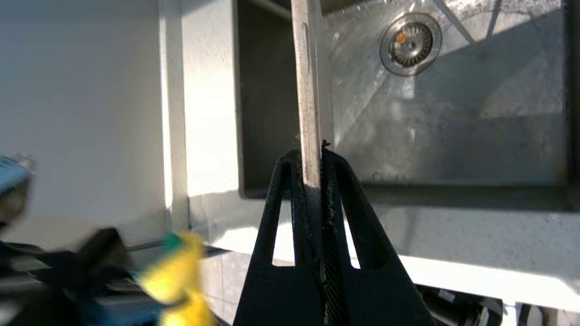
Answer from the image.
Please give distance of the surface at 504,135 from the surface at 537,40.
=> about 0.148 m
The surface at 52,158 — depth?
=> about 0.578 m
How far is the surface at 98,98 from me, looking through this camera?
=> about 0.640 m
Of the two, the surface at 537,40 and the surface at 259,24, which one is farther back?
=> the surface at 259,24
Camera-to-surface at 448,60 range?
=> about 0.623 m
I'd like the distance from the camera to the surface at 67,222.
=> about 0.592 m
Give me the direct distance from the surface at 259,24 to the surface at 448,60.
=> about 0.365 m
